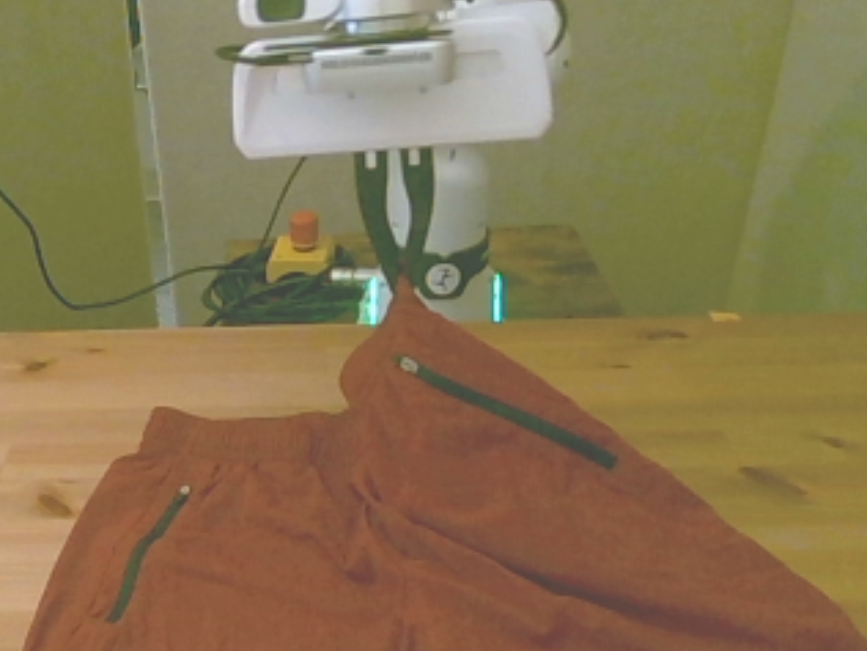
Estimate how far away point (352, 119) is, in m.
0.68
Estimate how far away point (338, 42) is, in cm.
65.9
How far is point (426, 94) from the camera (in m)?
0.66
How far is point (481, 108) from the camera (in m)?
0.66
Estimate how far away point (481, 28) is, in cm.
64.3
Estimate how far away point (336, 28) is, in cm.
65.9
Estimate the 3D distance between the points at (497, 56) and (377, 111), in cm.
7.9
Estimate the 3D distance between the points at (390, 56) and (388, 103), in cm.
2.8
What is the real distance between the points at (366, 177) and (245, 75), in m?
0.10
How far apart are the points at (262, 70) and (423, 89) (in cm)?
10.2
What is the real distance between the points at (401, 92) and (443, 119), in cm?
3.1
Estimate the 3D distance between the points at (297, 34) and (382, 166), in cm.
9.8
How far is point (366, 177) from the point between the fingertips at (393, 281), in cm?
7.5
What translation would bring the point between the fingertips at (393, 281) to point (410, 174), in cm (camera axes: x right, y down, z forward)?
0.6, -6.4, -3.9
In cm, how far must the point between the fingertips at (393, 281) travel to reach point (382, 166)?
8.0
